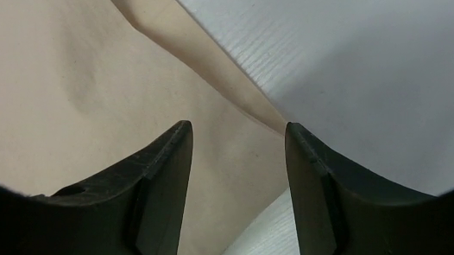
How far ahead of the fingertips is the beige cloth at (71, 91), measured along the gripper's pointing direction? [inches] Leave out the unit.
2.5
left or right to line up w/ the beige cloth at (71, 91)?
left
